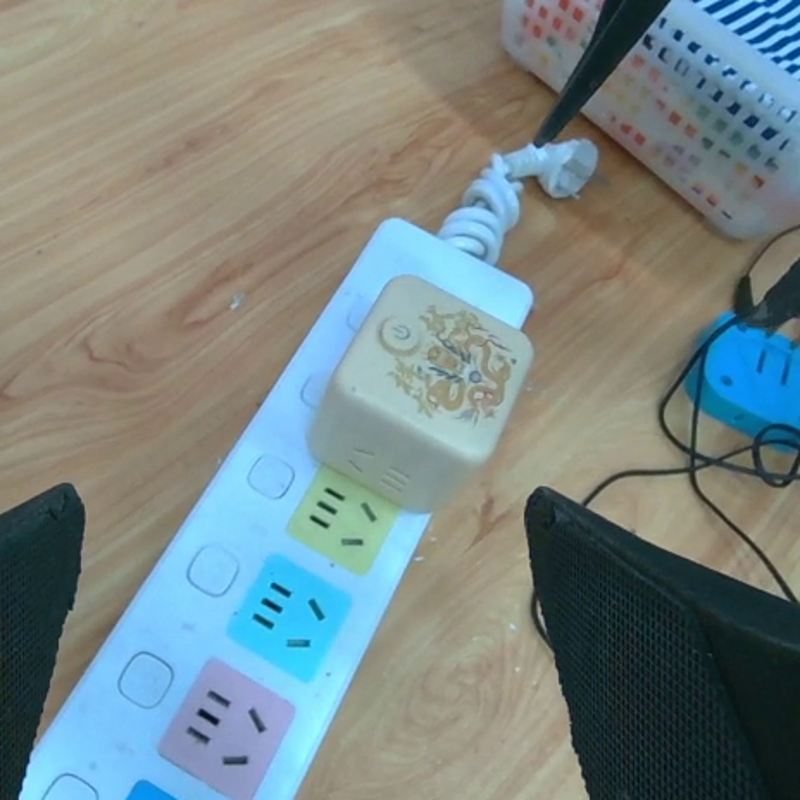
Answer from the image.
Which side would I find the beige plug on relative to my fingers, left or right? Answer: right
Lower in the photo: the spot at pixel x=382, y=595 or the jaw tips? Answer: the spot at pixel x=382, y=595
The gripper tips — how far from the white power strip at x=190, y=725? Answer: about 12.7 cm
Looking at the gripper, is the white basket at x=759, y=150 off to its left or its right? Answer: right
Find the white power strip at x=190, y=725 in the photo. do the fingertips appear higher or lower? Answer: higher
